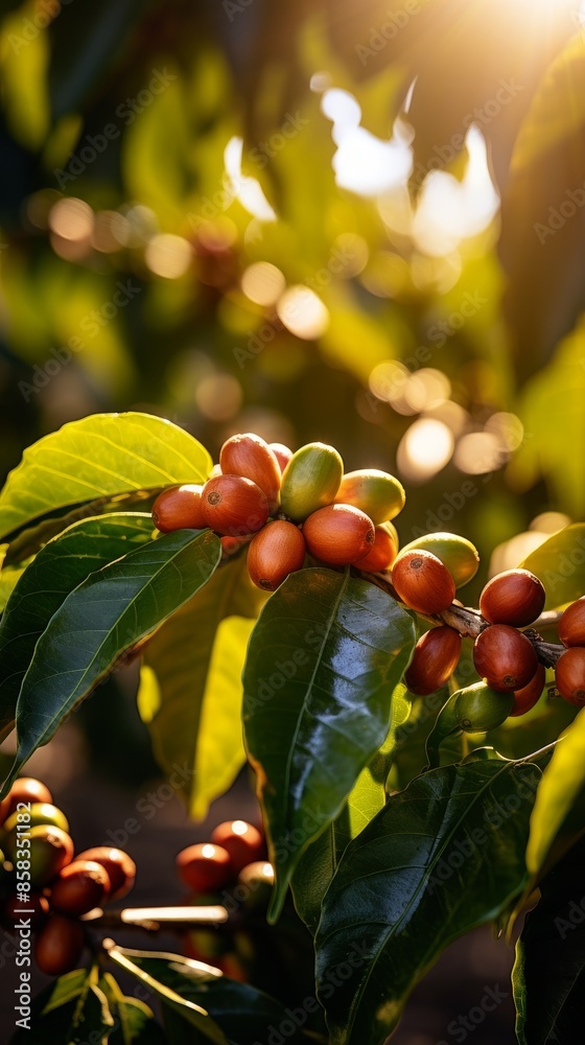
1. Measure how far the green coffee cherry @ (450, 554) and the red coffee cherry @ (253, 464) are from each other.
About 4.6cm
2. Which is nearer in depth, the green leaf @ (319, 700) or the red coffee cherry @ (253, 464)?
The green leaf
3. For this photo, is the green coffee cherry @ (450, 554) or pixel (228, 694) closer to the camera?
The green coffee cherry @ (450, 554)
